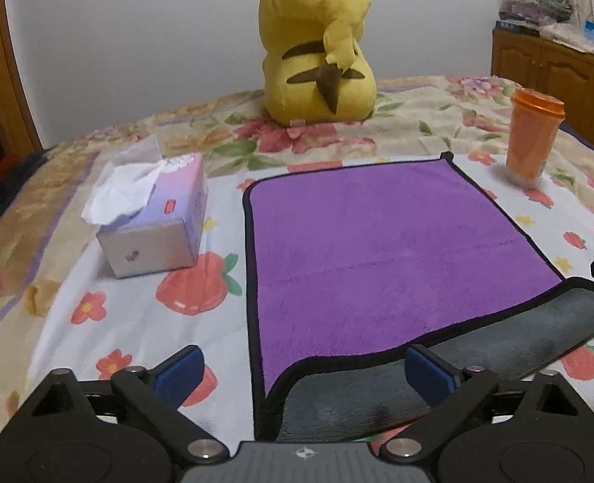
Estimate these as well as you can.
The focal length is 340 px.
Q: Which is nearer to the camera, would you say: the point at column 123, row 43 or the point at column 413, row 313? Answer in a sentence.
A: The nearer one is the point at column 413, row 313.
Q: How far back from the lens is the point at column 502, row 263? (Unit: millimetres) No need to be exact. Tell me briefly.
A: About 274 millimetres from the camera.
Q: Which one is closer to the lens, the point at column 234, row 382 or the point at column 194, row 299, in this image? Answer in a sentence.
A: The point at column 234, row 382 is closest.
Q: The point at column 131, row 85 is how far from the camera? (Unit: millimetres) No need to be exact. Tell me briefly.
A: 1364 millimetres or so.
Q: How far away does the point at column 292, row 340 sit from the point where this was shot? (Unit: millimetres) No need to be exact. Tell me briefly.
A: Around 230 millimetres.
Q: What is the distance between the point at column 413, row 313 and the point at column 123, row 43, measured point to point? (Unit: millimetres) No need to be exact. Answer in a sentence.
A: I'd say 1670 millimetres.
